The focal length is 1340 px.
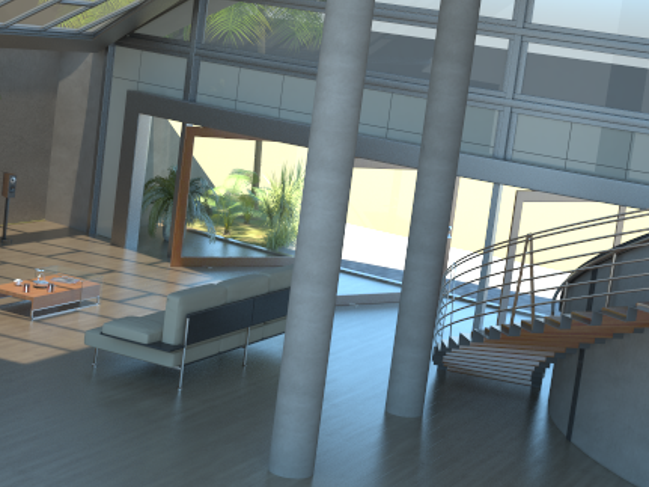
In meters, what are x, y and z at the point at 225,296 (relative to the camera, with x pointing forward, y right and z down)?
(13.66, -1.00, 0.53)

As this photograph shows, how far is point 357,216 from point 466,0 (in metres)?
5.56

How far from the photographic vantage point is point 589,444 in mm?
12489

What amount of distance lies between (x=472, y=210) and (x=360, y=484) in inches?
710

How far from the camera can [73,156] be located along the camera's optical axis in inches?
814

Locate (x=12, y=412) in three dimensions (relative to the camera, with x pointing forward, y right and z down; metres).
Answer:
(11.84, -2.69, 1.46)

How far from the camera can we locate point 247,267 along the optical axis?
63.7 feet

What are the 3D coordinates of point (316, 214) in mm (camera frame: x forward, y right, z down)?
(10638, -56, -228)

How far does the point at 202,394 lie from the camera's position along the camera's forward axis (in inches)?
512

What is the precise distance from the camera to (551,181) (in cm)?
1598

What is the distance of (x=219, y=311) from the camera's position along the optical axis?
44.2ft

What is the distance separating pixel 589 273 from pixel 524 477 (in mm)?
2223

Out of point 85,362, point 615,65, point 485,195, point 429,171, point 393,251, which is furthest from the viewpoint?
point 485,195

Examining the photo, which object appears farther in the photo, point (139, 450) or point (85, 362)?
point (85, 362)

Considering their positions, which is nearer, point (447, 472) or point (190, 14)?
point (447, 472)

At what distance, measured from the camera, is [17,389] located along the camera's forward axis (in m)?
12.5

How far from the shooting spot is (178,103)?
18836 mm

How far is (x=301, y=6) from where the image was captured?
58.4 feet

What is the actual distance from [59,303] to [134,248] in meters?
4.41

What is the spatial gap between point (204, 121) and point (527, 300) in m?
5.25

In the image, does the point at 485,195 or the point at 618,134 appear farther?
the point at 485,195

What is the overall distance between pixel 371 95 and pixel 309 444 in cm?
732

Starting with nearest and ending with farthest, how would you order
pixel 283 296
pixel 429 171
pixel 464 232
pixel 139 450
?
pixel 139 450, pixel 429 171, pixel 283 296, pixel 464 232
